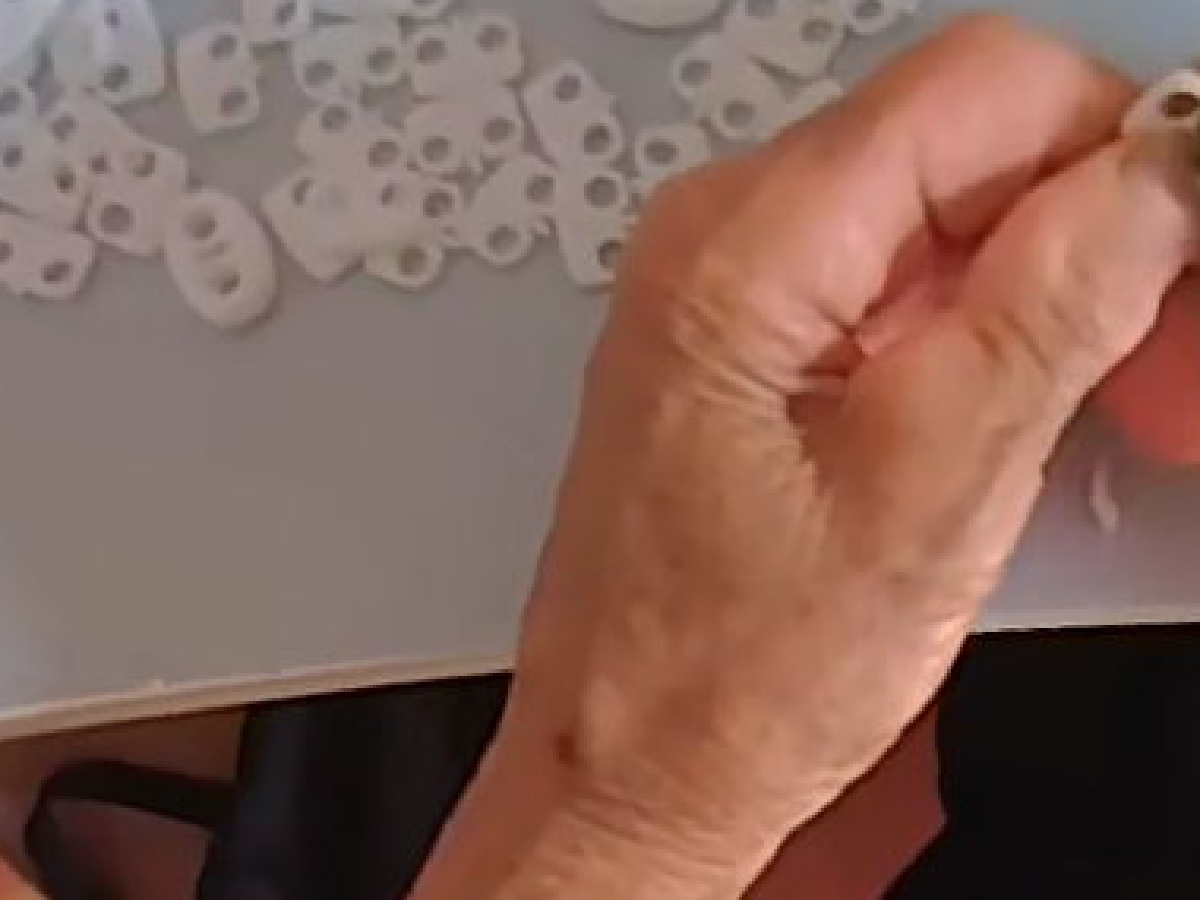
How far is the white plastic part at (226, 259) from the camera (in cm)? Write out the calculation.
Edge pixels: (220, 191), (220, 329)
Real size ~ 2.2 cm
Size in the image = 329 - 191 = 138 px
Focal length ~ 1780 px
Distance from the camera = focal length * real size / size in the image = 1780 * 2.2 / 138 = 28.4 cm
